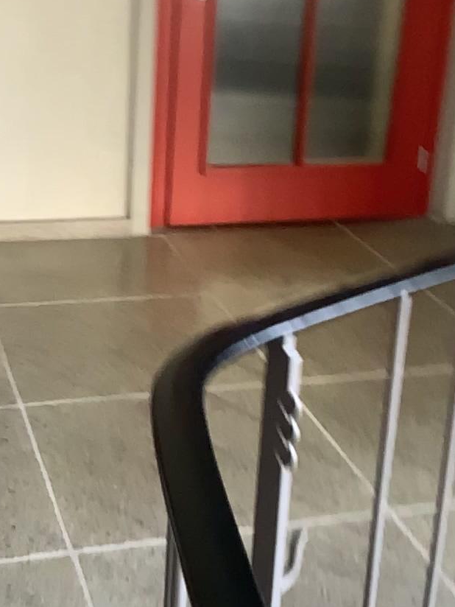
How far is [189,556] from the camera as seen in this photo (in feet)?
2.88

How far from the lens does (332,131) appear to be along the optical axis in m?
4.99

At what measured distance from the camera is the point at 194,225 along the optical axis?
14.6 feet

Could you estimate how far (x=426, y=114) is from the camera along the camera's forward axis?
4597 mm

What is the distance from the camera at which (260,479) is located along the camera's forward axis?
4.55 ft

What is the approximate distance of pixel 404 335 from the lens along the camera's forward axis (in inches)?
95.8

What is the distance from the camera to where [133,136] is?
4.23m

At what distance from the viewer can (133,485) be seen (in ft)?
8.81
